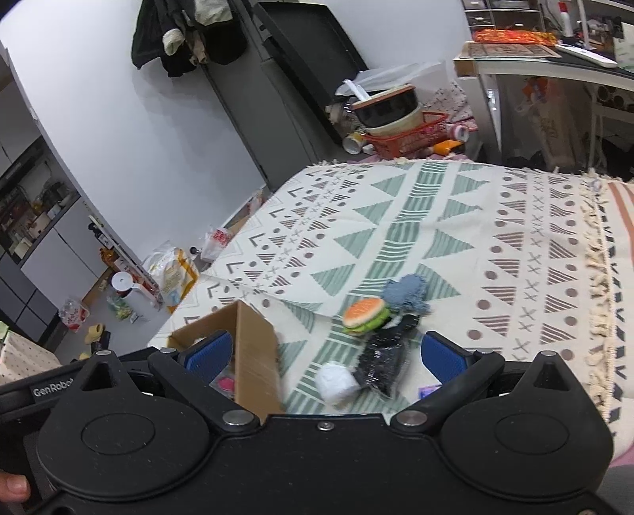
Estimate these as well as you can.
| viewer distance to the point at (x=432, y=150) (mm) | 632 |
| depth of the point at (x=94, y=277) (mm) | 1962 |
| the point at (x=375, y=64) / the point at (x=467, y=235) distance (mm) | 829 |
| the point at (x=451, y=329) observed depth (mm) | 324 |
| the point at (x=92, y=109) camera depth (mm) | 906 |
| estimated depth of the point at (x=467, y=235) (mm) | 406 |
